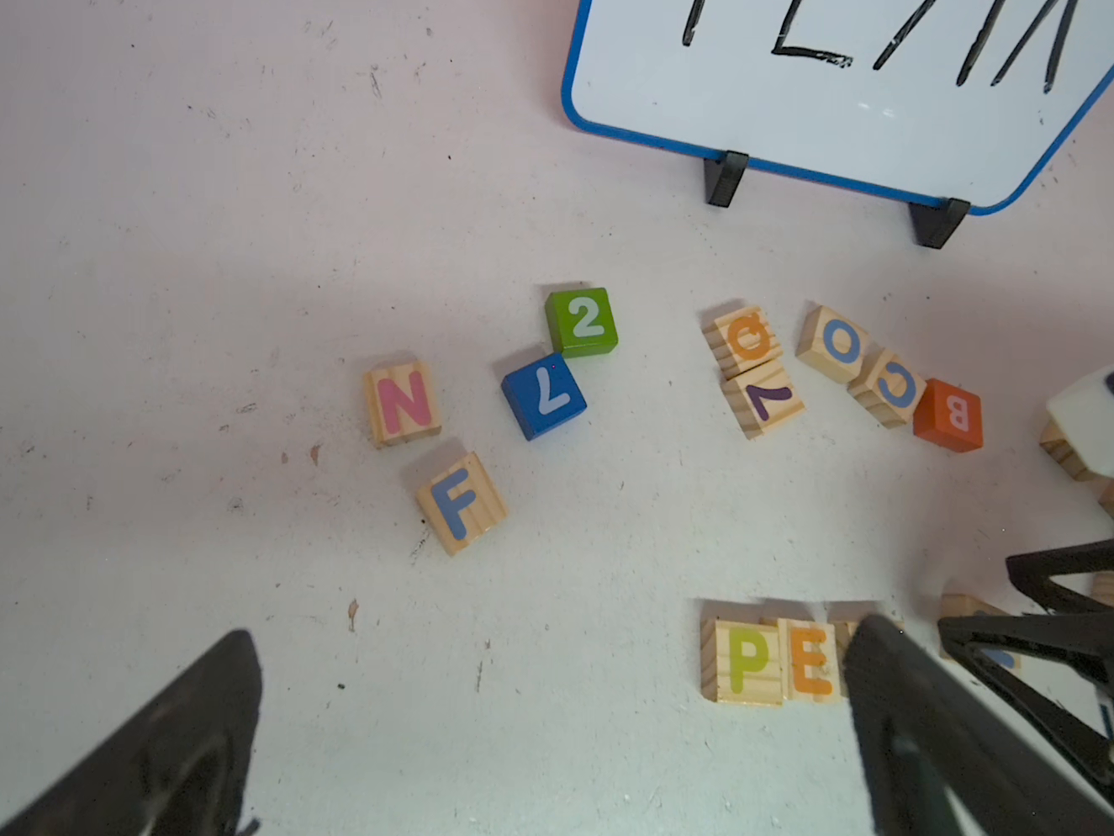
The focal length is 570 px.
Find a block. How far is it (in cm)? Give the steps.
Position in the image: (463, 508)
Edge pixels: (430, 525), (492, 483)
Size in the image = √((492 - 430)² + (525 - 483)²) = 75 px
Actual size ≈ 3.0 cm
Depth = focal length · actual size / size in the image = 570 · 3.0 / 75 = 22.8 cm
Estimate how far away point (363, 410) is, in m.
0.254
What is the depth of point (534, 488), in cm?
25.8
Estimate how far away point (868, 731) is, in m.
0.086
